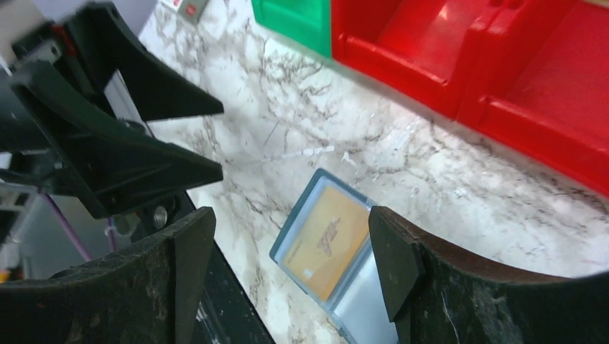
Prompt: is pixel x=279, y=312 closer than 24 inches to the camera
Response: yep

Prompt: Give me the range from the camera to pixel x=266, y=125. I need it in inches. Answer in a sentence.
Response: Pixel x=266, y=125 is at a depth of 13.6 inches.

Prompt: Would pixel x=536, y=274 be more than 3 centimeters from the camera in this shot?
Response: yep

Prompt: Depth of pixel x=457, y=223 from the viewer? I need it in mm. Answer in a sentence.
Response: The estimated depth of pixel x=457, y=223 from the camera is 227 millimeters.

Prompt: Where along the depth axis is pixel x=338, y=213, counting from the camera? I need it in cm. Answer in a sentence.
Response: The distance from the camera to pixel x=338, y=213 is 26.8 centimeters.

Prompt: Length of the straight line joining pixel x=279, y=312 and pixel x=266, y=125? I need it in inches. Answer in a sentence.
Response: From pixel x=279, y=312 to pixel x=266, y=125 it is 7.6 inches.

